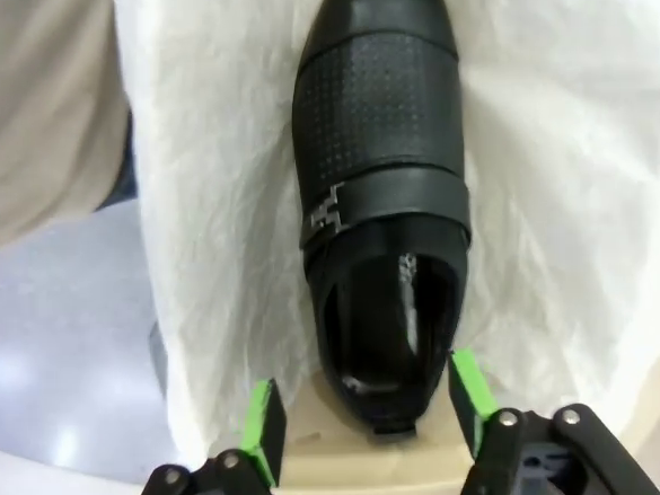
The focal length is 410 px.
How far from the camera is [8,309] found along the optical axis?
1203 mm

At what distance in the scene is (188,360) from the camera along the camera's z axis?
158 millimetres

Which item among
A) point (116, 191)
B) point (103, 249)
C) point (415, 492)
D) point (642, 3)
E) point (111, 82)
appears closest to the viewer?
point (642, 3)

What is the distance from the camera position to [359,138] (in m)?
0.160

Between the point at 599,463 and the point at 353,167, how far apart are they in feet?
0.435

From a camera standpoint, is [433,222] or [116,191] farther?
[116,191]

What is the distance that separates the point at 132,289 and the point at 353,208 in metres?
1.218

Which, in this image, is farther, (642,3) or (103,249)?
(103,249)

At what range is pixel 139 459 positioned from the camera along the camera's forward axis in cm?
141.1

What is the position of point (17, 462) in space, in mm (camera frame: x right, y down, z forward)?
(-1656, 1099, 1463)

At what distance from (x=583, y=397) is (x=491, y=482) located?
0.493ft

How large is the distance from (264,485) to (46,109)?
0.882ft

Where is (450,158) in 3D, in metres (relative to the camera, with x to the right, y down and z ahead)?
(0.050, -0.037, 0.162)

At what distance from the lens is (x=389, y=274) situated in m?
0.177

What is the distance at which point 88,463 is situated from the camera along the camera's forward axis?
1.450 meters

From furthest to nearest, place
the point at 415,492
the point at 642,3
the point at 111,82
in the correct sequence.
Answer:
the point at 111,82, the point at 415,492, the point at 642,3

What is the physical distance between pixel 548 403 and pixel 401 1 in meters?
0.220

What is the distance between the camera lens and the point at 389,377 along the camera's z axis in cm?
19.0

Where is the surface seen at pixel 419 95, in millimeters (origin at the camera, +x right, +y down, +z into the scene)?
(37, -64, 159)

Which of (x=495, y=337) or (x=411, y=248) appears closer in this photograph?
(x=411, y=248)

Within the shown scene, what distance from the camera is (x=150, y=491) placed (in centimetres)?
8.7

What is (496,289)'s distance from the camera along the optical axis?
20.4cm

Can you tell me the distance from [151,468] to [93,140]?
1.630m
